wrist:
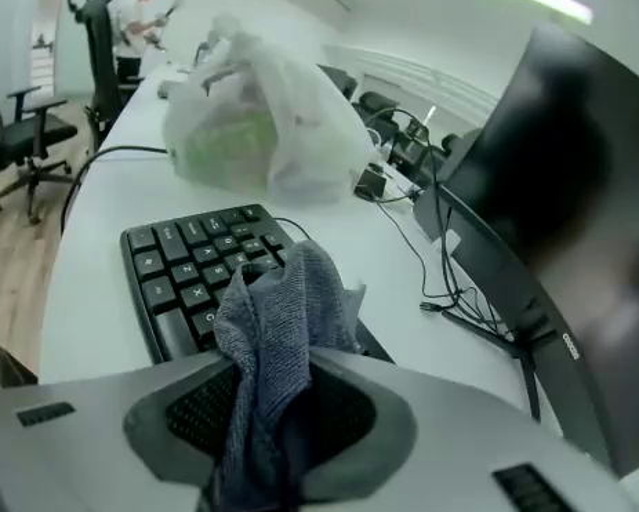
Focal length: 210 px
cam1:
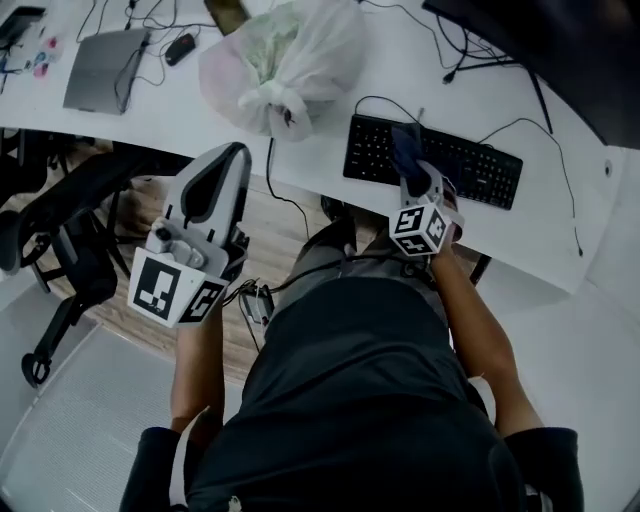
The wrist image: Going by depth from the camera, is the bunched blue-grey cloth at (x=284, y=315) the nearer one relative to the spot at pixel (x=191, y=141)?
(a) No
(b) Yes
b
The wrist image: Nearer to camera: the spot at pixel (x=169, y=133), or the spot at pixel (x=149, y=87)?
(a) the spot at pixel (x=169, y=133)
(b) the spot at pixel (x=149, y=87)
a
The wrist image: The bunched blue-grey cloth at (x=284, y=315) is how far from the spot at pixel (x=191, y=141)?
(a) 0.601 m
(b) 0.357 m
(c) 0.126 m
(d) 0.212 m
d
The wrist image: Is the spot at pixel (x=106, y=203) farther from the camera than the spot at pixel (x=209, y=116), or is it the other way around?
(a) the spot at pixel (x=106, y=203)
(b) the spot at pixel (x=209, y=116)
b
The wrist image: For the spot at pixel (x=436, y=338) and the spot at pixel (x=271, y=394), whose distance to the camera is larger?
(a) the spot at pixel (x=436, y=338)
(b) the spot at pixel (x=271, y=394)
a
